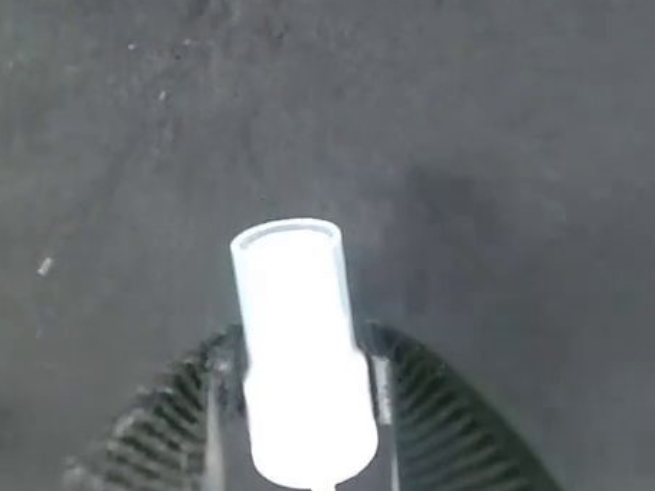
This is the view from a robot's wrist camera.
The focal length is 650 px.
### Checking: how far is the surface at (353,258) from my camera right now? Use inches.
approximately 6.2 in

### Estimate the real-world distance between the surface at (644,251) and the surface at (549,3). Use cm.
approximately 6.6 cm

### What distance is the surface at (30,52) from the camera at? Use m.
approximately 0.139 m

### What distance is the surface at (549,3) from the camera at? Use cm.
approximately 12.9 cm

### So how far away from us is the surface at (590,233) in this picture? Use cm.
approximately 15.5 cm

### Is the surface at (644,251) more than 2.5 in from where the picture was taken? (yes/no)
yes

